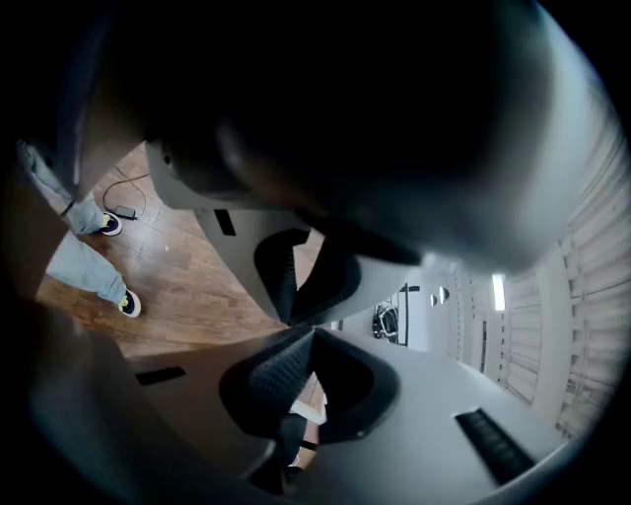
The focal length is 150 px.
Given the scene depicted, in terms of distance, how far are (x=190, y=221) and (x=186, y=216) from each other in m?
0.042

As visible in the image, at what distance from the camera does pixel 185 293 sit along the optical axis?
27.78 inches

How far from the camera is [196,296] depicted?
2.474ft

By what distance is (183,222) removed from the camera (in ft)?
2.465

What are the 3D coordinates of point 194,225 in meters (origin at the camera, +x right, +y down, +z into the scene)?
(-0.783, -0.163, 0.804)

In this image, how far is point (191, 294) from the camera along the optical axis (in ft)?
2.404

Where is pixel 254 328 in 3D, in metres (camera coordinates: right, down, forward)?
(-0.465, 0.610, 1.026)

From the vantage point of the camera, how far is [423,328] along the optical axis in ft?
16.058

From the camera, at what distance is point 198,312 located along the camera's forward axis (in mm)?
740

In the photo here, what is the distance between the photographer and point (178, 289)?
26.71 inches

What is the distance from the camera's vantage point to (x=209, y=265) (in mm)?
856

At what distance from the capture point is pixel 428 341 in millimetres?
4534

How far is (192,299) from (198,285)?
3.69 inches

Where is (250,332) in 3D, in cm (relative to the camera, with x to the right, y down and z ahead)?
(-48.5, 62.7, 99.0)
